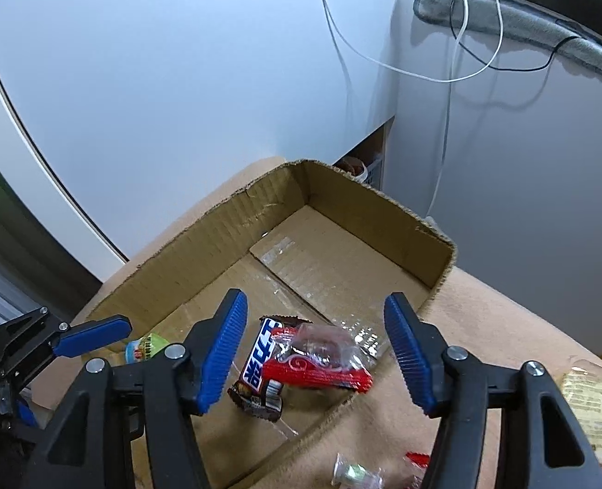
### Say which is more distant from the camera: the spot at pixel [534, 176] or the round green-lidded cup located at [146, 345]. Answer in a sentence.
The spot at pixel [534, 176] is the more distant one.

### Say which is more distant from the camera: the open shallow cardboard box located at [356, 200] or the spot at pixel [459, 227]. Answer in a sentence.
The spot at pixel [459, 227] is the more distant one.

### Say which is more distant from the camera: the spot at pixel [469, 380] or the spot at pixel [305, 128]. Answer in a sentence.
The spot at pixel [305, 128] is the more distant one.

### Say which is more distant from the camera: the spot at pixel [471, 265] or the spot at pixel [354, 236]. Answer in a sentence.
The spot at pixel [471, 265] is the more distant one.

### does the camera sit more than 70 cm from the spot at pixel [295, 188]
Return a boolean.
false

